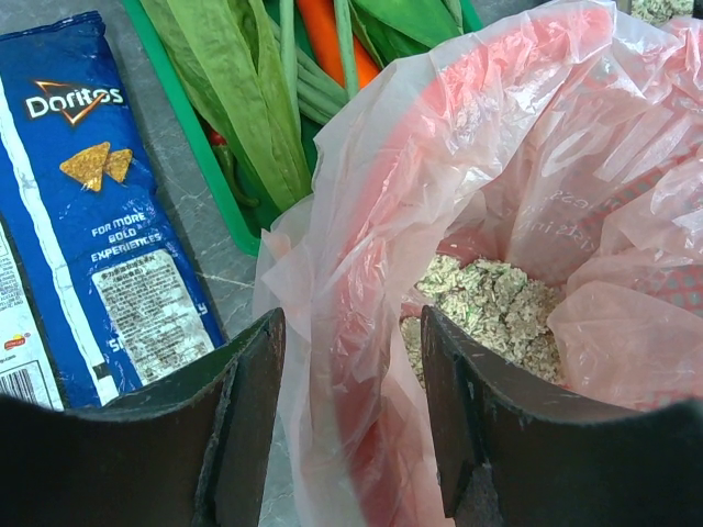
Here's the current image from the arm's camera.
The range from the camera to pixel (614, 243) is 27.0 centimeters.
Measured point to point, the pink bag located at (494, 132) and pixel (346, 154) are 5.7 centimeters apart.
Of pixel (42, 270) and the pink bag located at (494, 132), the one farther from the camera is pixel (42, 270).
